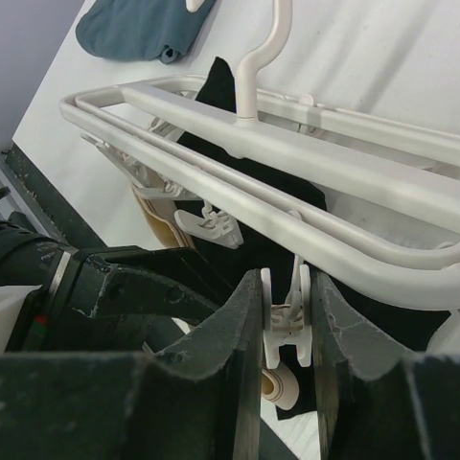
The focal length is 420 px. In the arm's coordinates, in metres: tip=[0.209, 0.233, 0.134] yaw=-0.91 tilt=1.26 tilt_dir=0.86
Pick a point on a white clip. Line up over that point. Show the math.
White clip: pixel (214, 227)
Going straight down, the gripper lands at: (393, 313)
Offset right in the picture ≈ -0.084 m
Offset up in the picture ≈ 0.049 m
Picture right, in the arm's axes = (cos(yaw), sin(yaw)) = (cos(-0.91), sin(-0.91)) = (0.614, -0.790)
Picture up, in the arm's axes = (-sin(yaw), cos(yaw)) = (0.790, 0.614)
Move = offset right · picture right + offset up · picture up = -0.084 · (0.614, -0.790) + 0.049 · (0.790, 0.614) = (-0.013, 0.096) m
New position = tip + move = (0.209, 0.233) + (-0.013, 0.096) = (0.196, 0.329) m
Distance to move = √((-0.013)² + 0.096²) = 0.097 m
Lined up before the move (within 0.02 m)? 0.097 ≥ 0.02, so no
